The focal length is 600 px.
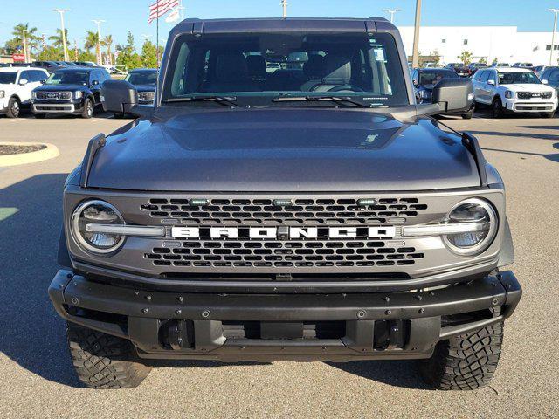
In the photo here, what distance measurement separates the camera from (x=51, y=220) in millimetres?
7020

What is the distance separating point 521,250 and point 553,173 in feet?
16.2

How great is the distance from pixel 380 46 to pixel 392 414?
8.13 feet

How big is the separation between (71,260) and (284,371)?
1475 mm

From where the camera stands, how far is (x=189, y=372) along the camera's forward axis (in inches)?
142

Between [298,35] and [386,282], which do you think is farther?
[298,35]

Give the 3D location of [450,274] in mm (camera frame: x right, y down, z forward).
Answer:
(759, 289, 2678)

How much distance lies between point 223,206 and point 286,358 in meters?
0.77

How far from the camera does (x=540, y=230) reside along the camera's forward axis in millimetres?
6645

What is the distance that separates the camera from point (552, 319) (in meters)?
4.31

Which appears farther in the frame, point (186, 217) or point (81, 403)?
point (81, 403)

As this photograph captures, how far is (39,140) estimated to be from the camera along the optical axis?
14.7 metres

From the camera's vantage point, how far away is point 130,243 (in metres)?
2.68

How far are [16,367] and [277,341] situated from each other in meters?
1.90

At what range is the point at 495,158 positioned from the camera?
11750 mm

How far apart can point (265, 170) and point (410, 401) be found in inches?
61.9

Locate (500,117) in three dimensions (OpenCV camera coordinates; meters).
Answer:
(7.65, -3.20, 20.89)

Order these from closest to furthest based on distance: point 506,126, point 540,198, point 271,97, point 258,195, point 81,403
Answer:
point 258,195, point 81,403, point 271,97, point 540,198, point 506,126

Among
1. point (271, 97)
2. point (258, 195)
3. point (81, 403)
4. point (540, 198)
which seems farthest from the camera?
point (540, 198)

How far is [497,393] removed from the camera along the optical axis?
11.0ft

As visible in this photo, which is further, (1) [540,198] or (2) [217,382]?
(1) [540,198]

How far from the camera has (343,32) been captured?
14.0 ft

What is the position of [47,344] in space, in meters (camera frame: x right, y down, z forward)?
(-1.51, 0.88, 3.92)
